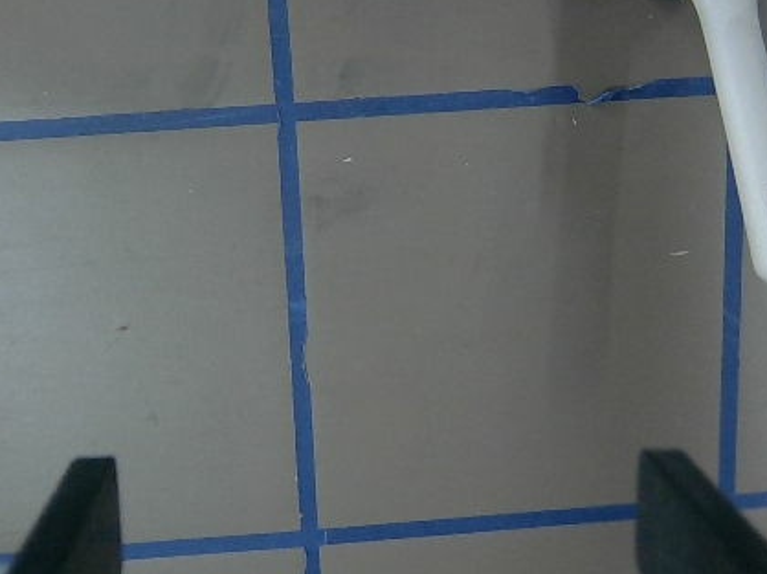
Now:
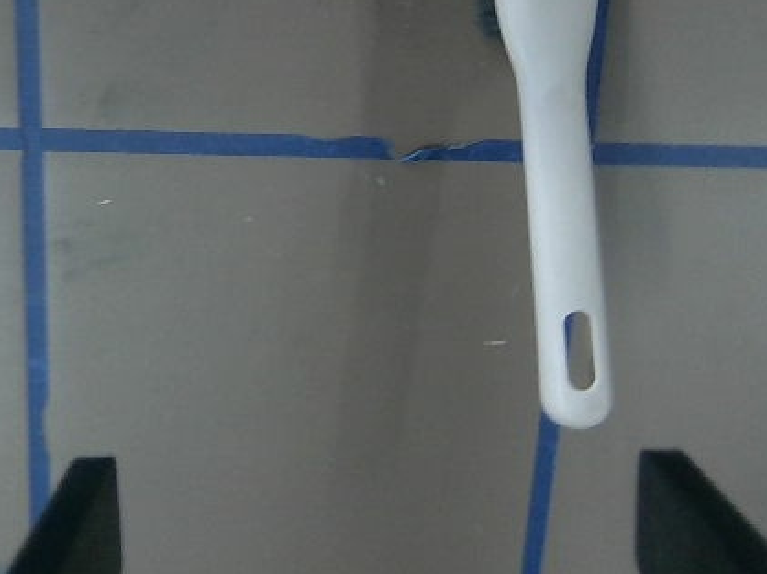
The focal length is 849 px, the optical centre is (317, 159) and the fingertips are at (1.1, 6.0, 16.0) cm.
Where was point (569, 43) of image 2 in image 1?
out of view
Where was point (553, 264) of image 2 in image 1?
[754, 156]
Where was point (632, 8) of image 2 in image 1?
out of view
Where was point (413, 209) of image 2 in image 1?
[603, 144]
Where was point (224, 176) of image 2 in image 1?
[445, 130]
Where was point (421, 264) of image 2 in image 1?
[612, 190]
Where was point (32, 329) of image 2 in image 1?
[291, 276]
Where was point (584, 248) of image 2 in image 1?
out of view
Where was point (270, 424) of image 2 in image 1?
[495, 342]
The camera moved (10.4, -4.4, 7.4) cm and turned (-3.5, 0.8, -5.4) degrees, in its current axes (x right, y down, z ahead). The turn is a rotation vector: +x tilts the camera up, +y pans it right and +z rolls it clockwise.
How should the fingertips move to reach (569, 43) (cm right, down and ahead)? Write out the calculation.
Same point in image 1: out of view, so can't triangulate
Depth: about 30.4 cm
Right of the camera = (x - centre x) * depth / focal length = (569 - 317) * 30.4 / 849 = 9.0 cm
Down from the camera = (y - centre y) * depth / focal length = (43 - 159) * 30.4 / 849 = -4.2 cm
Offset = (right, down, depth) - fingertips = (9.0, -4.2, 30.4) - (1.1, 6.0, 16.0) = (7.9, -10.2, 14.4) cm
Between the fingers? no
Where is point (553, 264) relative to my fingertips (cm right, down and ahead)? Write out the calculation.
Same point in image 1: (754, 156)
Lens distortion: small
Corrected for the turn = (754, 156) rotated by (3.5, -0.8, 5.4) degrees = (740, 145)
Parallax in x = 740 - 553 = 187 px
Pixels from centre = 740 - 317 = 423 px
Depth = (focal length * move right - pixels from centre * move ahead) / parallax = (849 * 10.4 - 423 * 7.4) / 187 = (8829.6 - 3130.2) / 187 = 5699.4 / 187 = 30.5 cm
Right of the camera = (x - centre x) * depth / focal length = (553 - 317) * 30.5 / 849 = 8.5 cm
Down from the camera = (y - centre y) * depth / focal length = (264 - 159) * 30.5 / 849 = 3.8 cm
Offset = (right, down, depth) - fingertips = (8.5, 3.8, 30.5) - (1.1, 6.0, 16.0) = (7.4, -2.2, 14.5) cm
Between the fingers? no
